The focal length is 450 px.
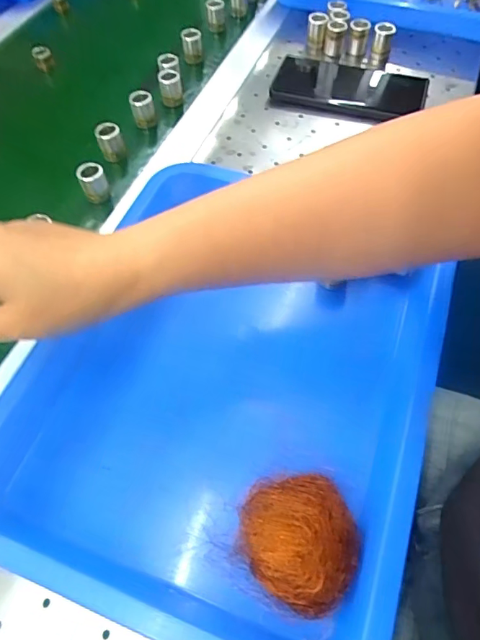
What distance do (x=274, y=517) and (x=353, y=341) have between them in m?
0.16

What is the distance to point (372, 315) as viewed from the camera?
35.2 cm

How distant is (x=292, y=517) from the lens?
0.24 m

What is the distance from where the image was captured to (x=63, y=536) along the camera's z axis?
0.884 ft

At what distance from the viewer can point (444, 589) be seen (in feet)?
1.11

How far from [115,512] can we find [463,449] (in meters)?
0.35

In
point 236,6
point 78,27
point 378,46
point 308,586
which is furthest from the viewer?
point 78,27

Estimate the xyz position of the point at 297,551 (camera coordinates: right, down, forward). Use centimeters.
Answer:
(2.9, 11.9, 23.2)

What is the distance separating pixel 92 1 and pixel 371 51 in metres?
0.42

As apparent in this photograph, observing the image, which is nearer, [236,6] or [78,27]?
[236,6]

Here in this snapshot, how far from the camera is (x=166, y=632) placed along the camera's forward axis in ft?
0.74

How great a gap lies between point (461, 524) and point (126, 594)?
9.97 inches

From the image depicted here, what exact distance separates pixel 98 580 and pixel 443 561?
0.26 meters

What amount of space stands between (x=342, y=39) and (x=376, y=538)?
1.697 feet

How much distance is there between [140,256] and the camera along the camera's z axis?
24.0 cm

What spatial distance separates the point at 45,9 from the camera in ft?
2.05

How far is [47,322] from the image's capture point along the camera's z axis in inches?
9.45

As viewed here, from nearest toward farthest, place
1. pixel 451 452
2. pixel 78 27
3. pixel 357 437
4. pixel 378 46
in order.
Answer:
1. pixel 357 437
2. pixel 451 452
3. pixel 378 46
4. pixel 78 27

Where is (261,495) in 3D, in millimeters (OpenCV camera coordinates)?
(12, 99, 255)

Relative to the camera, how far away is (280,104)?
488 mm

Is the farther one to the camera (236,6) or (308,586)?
(236,6)

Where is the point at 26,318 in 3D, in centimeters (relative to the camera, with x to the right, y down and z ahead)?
(-11.3, -0.1, 24.0)

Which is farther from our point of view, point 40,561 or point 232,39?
point 232,39
